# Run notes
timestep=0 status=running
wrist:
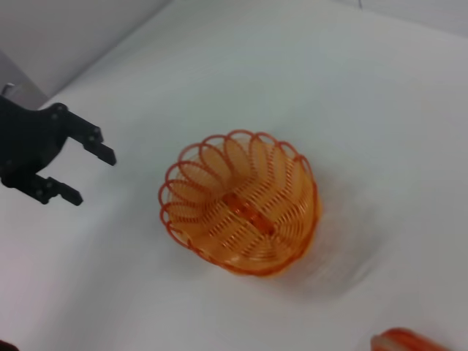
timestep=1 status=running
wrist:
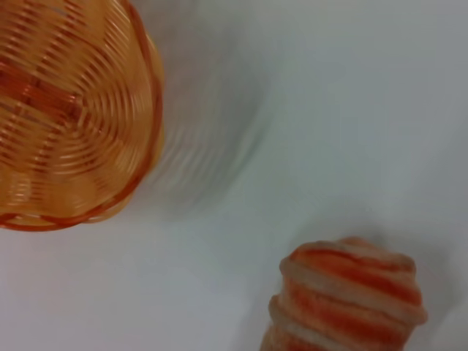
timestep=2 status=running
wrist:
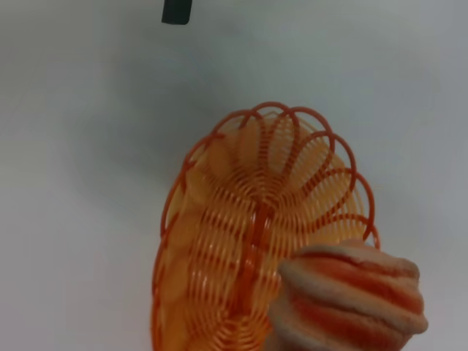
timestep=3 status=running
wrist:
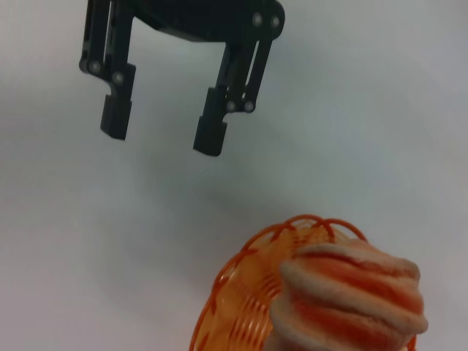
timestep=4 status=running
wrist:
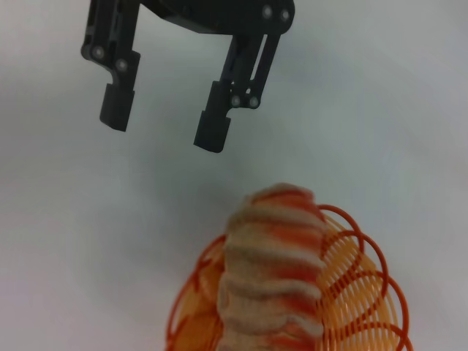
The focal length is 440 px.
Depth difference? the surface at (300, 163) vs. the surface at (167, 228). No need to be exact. 0.05 m
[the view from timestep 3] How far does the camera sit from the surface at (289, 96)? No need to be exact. 0.35 m
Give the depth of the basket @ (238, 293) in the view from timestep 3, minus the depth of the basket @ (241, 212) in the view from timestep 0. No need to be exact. -0.17 m
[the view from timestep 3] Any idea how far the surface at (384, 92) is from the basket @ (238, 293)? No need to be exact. 0.22 m
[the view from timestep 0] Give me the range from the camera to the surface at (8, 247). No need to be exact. 0.58 m
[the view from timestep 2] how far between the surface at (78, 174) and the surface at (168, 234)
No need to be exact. 0.08 m
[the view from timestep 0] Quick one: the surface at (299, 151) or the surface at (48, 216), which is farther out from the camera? the surface at (48, 216)
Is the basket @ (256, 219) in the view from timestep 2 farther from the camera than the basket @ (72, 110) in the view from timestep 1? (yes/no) yes
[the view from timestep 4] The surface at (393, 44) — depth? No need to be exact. 0.40 m
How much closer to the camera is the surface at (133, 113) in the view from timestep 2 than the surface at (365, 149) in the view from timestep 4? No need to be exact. 0.05 m
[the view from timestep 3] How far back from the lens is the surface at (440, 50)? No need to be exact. 0.41 m
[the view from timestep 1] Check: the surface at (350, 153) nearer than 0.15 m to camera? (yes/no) no
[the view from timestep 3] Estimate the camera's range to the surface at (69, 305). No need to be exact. 0.26 m
